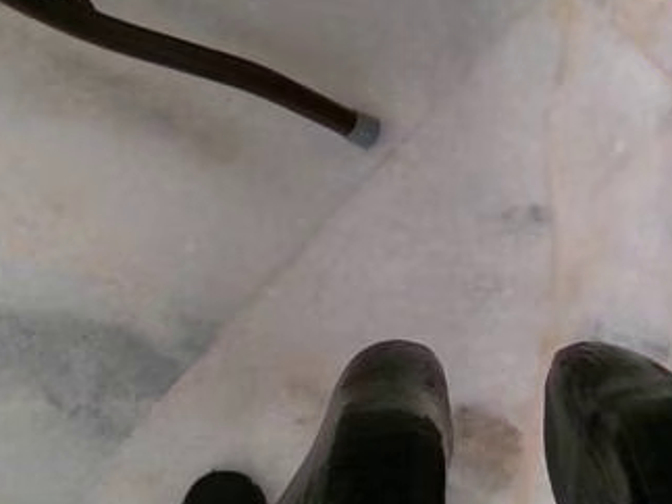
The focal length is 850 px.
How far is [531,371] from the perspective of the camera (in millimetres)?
666

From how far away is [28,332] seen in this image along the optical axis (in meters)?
0.665

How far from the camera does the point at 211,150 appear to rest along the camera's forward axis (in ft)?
2.284

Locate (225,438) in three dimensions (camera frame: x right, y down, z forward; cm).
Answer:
(-8.4, 14.6, 64.9)

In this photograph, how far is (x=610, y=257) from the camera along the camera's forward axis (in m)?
0.686

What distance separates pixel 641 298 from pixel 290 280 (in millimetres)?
288

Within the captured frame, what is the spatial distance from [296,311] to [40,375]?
20.5cm

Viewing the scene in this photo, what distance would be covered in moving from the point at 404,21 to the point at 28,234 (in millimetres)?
355

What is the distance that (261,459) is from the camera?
0.646m

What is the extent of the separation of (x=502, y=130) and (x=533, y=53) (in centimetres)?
7.5

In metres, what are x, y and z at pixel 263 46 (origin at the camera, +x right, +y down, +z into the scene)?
(-0.059, -0.169, 0.718)

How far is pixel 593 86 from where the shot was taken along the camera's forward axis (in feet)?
2.348

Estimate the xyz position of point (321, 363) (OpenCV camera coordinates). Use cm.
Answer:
(-1.0, 8.9, 66.3)

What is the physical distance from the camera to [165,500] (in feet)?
2.098

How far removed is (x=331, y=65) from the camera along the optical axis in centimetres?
71.6

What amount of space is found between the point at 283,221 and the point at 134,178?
126 millimetres

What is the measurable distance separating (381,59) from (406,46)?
0.95 inches

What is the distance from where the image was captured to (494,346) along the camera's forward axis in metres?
0.670
